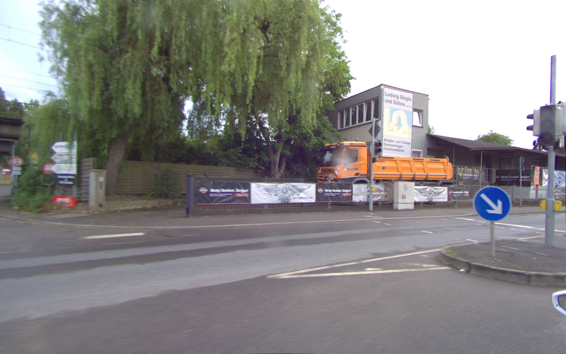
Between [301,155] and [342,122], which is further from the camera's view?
[301,155]

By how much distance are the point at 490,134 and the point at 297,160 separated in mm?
65860

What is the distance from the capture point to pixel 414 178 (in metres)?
18.0

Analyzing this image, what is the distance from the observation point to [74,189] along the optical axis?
12882 millimetres

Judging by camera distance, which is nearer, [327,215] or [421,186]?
[327,215]

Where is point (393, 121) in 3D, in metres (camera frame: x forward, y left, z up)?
(22.10, -8.24, 4.18)

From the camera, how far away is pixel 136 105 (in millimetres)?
10840

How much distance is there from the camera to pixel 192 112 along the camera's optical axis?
16729mm

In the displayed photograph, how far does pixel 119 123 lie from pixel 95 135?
154cm

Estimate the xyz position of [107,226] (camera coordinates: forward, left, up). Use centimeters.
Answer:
(859, 525, -135)

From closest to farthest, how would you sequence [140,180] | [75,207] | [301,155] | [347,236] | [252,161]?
[347,236], [75,207], [140,180], [252,161], [301,155]

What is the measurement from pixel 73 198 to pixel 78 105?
387 centimetres

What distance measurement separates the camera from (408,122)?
898 inches

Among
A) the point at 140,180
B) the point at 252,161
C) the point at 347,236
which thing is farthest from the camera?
the point at 252,161

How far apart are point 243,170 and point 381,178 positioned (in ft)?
32.0

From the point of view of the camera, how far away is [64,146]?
42.4 feet

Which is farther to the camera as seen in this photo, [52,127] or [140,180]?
[140,180]

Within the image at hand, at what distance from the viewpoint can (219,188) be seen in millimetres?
10840

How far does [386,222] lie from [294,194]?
3824mm

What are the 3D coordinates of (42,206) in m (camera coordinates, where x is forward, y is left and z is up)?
(13.23, 11.07, -1.20)

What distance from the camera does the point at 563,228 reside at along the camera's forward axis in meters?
10.2

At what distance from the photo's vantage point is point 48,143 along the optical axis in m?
15.0

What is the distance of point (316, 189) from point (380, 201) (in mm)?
5283
